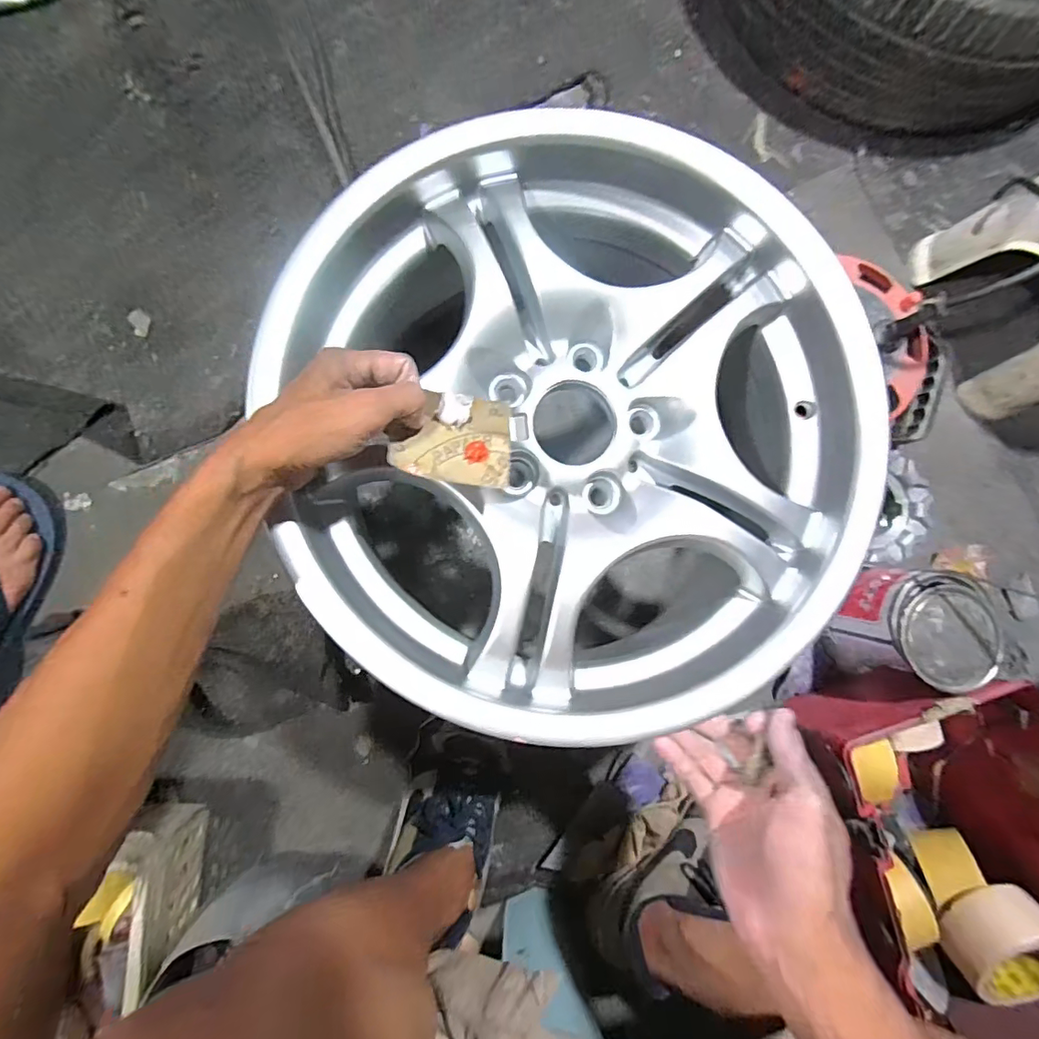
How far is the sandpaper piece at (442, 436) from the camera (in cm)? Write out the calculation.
Endpoints: (387, 447), (510, 447)
Physical span ≈ 8.2 cm
Apparent span = 510 − 387 = 123 px
Focal length ≈ 520 px
Depth = focal length × physical span / apparent span = 520 × 8.2 / 123 = 34.7 cm
